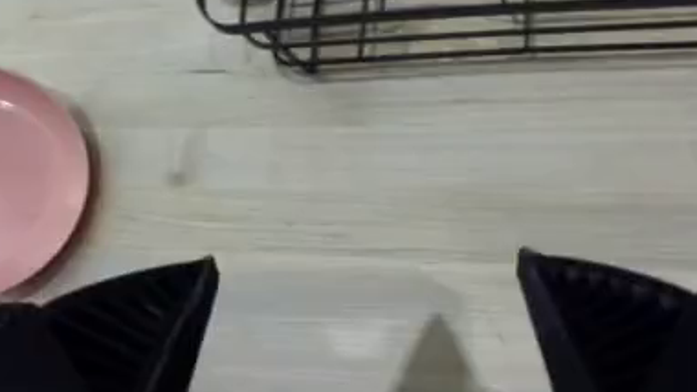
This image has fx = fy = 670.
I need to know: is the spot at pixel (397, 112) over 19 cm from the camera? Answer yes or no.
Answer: yes
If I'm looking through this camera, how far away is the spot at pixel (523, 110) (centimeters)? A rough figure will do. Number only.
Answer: 44
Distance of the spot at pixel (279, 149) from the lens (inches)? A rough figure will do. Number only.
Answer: 19
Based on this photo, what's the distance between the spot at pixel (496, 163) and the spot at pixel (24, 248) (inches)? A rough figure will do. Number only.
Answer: 14
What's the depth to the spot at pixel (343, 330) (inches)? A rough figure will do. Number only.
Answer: 17
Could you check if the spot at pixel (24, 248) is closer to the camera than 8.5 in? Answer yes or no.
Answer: no
